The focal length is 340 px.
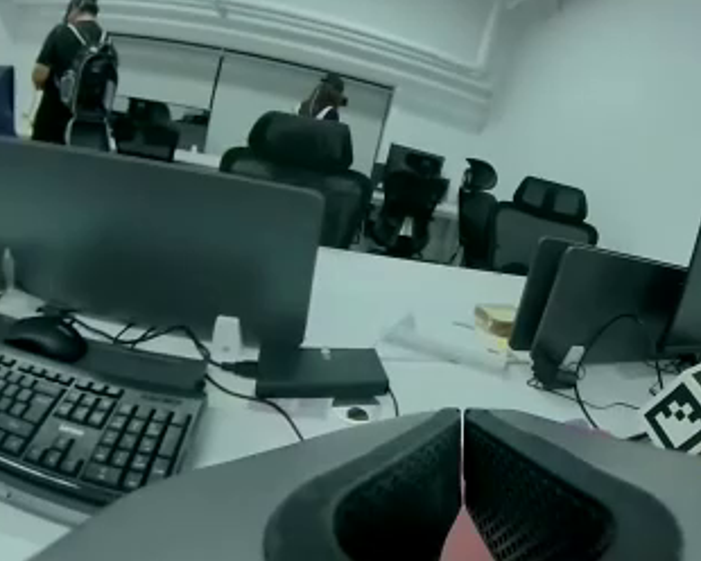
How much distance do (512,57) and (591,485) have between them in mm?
3734

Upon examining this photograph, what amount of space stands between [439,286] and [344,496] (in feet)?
3.09

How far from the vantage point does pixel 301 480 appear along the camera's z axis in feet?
0.25

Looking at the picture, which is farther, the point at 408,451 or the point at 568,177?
the point at 568,177

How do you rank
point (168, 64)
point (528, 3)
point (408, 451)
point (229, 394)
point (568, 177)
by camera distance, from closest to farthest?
point (408, 451), point (229, 394), point (568, 177), point (528, 3), point (168, 64)

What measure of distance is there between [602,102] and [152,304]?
2333mm

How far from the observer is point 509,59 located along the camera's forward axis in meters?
2.68

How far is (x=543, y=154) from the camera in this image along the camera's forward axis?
6.944 ft

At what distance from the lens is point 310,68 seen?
3.15m

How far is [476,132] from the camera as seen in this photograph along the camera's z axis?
126.47 inches

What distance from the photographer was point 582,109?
1.70 m

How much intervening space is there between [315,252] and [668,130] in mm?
1765

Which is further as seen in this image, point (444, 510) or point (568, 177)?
point (568, 177)

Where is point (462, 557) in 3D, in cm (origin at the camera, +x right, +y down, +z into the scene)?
(8.5, 26.3, 26.7)

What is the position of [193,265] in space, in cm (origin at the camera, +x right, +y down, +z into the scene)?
(-22.2, -1.8, 49.2)

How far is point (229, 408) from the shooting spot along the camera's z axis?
43.4 centimetres

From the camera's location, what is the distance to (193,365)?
1.500ft

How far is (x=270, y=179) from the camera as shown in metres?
1.17

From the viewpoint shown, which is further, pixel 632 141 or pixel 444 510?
pixel 632 141

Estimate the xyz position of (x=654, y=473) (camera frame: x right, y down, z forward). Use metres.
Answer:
(0.062, 0.046, 0.051)

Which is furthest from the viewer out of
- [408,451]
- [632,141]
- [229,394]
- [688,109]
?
[632,141]

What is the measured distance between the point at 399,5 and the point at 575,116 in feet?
6.13

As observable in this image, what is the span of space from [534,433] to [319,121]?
3.976 ft
